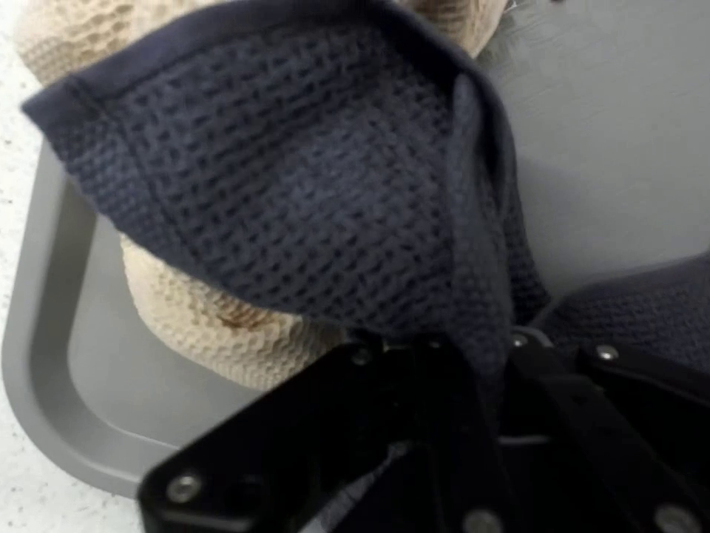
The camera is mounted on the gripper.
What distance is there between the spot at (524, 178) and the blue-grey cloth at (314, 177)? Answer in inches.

My estimate is 5 inches.

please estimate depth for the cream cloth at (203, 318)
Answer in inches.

Depth: 7 inches.

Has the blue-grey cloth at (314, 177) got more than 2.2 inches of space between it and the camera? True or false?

true

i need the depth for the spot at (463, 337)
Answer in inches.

I'd say 5 inches.

